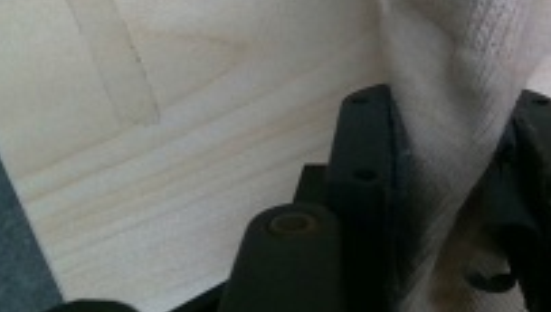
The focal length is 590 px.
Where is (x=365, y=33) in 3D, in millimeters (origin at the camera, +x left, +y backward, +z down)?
(-21, -138, -29)

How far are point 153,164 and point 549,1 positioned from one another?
3.79 inches

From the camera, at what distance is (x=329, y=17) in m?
0.138

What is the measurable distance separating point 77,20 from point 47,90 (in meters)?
0.018

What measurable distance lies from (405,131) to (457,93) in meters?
0.010

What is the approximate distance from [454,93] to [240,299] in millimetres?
45

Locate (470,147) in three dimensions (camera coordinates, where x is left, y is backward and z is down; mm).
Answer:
(-29, -85, -1)

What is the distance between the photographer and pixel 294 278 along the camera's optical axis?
65 mm

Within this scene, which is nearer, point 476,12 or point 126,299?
point 476,12

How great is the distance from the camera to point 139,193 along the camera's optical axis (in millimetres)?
149

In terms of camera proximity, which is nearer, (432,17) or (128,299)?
(432,17)

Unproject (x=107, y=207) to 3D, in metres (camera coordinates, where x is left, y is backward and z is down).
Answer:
(0.038, -0.150, 0.012)

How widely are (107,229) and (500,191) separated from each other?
3.87 inches

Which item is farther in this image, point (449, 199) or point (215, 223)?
point (215, 223)

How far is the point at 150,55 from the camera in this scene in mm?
143

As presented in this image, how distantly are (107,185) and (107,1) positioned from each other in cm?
4.3

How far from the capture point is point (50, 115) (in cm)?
14.7

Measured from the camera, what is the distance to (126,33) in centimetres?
14.2

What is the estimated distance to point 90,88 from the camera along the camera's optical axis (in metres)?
0.145

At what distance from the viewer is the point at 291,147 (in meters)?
0.144

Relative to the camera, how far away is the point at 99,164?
0.486 ft
